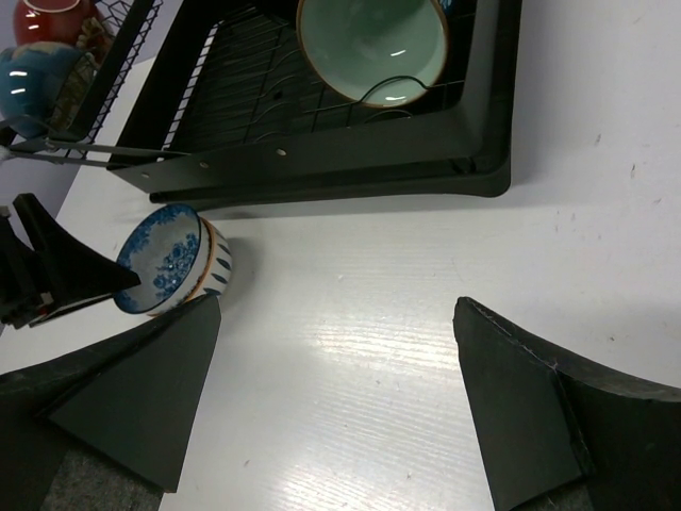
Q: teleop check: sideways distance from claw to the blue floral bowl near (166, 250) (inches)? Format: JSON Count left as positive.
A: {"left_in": 7.9}
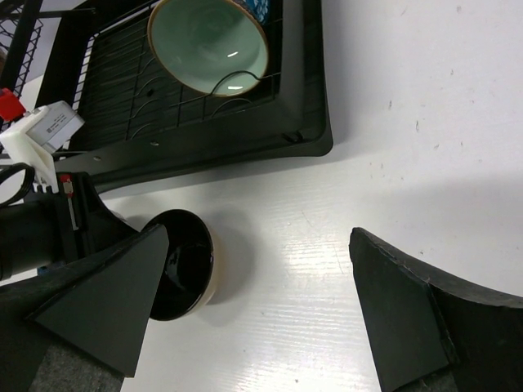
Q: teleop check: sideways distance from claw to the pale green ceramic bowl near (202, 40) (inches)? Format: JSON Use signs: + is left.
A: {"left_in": 2.6}
